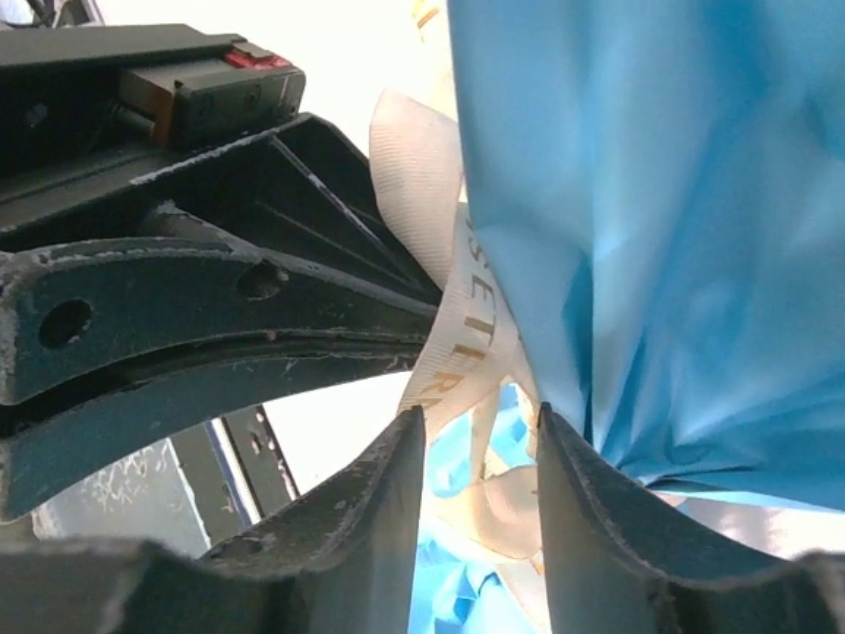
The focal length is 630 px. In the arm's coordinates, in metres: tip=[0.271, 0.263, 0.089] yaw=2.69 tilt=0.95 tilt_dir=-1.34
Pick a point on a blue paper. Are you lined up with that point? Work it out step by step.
Blue paper: pixel (784, 182)
Going straight down, the gripper lands at: (528, 405)
Gap right in the picture ≈ 0.050 m
Gap up in the picture ≈ 0.055 m
Picture right, in the arm's axes = (cos(yaw), sin(yaw)) = (cos(2.69), sin(2.69)) = (-0.900, 0.436)
Picture up, in the arm's axes = (-sin(yaw), cos(yaw)) = (-0.436, -0.900)
Move = gap right * picture right + gap up * picture up = 0.050 * (-0.900, 0.436) + 0.055 * (-0.436, -0.900) = (-0.069, -0.028) m
Target = tip + move = (0.271, 0.263) + (-0.069, -0.028) = (0.202, 0.235) m
Length of the move = sqrt((-0.069)^2 + (-0.028)^2) = 0.074 m
Lined up (within 0.02 m)? 0.074 >= 0.02, so no
